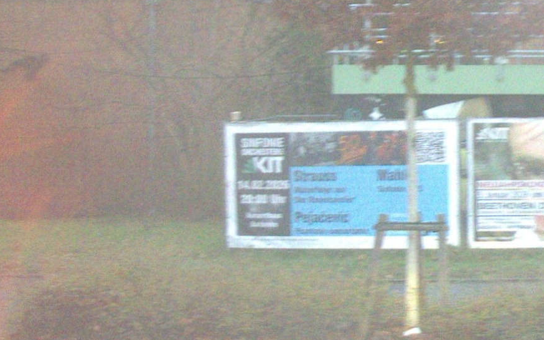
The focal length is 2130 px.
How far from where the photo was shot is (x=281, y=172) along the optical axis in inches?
1170

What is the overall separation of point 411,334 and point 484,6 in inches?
122

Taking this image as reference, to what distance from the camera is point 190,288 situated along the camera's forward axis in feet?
66.1

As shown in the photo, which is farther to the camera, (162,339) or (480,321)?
(162,339)

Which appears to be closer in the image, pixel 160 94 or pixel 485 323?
pixel 485 323

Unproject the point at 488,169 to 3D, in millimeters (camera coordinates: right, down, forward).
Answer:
(2902, -15, 28572)

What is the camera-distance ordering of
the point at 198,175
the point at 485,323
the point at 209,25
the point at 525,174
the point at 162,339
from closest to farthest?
1. the point at 485,323
2. the point at 162,339
3. the point at 525,174
4. the point at 198,175
5. the point at 209,25

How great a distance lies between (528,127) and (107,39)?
18.1 meters

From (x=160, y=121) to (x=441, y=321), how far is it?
2534 cm

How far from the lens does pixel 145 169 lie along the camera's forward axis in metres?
45.0

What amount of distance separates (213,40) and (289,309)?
73.5 feet

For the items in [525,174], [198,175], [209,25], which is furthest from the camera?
[209,25]

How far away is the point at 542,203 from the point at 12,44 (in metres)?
19.5

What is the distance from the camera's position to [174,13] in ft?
147

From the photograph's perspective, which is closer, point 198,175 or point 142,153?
point 198,175

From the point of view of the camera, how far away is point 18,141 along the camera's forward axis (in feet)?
149

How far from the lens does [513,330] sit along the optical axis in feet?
61.8

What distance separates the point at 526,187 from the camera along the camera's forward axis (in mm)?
28543

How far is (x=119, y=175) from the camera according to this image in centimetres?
4480

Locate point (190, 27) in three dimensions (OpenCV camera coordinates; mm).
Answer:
(-1704, -2947, 44720)

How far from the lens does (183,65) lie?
44.7 m

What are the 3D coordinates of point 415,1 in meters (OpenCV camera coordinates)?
(1.29, -1.50, 19.12)

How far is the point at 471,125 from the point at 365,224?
6.70 ft
